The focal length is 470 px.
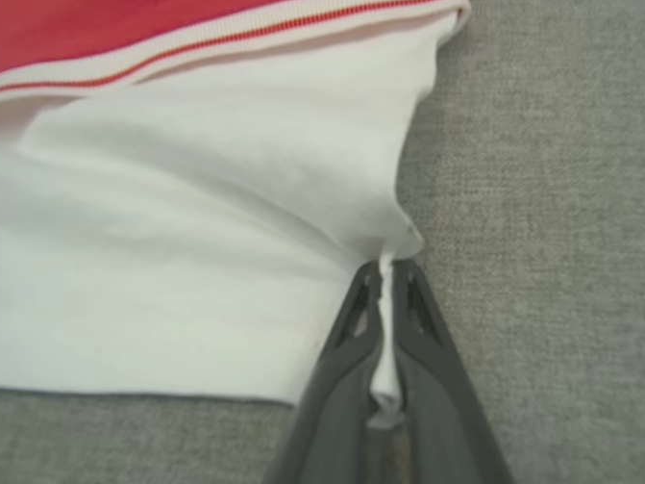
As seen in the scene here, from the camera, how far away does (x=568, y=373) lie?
8.1 cm

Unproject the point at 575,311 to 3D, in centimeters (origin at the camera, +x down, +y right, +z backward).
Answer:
(1.3, 4.8, -8.5)

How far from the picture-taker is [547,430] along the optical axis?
3.07 inches

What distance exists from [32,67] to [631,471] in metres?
0.163

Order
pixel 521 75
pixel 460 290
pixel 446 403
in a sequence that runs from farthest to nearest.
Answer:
pixel 521 75, pixel 460 290, pixel 446 403

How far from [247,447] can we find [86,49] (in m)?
0.113

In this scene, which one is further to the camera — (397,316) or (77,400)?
(77,400)

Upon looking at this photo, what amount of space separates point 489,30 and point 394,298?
81 mm

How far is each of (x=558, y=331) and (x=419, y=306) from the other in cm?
2.6

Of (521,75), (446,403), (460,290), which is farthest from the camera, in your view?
(521,75)

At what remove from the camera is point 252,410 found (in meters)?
0.093

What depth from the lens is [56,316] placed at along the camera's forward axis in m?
0.109

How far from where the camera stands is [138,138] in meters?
0.115

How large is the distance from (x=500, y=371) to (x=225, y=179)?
0.225 ft

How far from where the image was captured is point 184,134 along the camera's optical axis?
10.9 cm

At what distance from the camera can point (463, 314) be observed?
89 mm

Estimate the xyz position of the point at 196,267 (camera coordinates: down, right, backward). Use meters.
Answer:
(0.006, -0.027, -0.106)

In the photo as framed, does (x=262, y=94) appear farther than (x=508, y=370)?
Yes

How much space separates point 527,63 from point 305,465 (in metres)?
0.104

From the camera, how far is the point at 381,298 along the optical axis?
0.284ft

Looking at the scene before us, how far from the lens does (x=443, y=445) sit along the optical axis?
61 millimetres

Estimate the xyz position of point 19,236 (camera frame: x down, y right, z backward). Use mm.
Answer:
(-1, -71, -117)
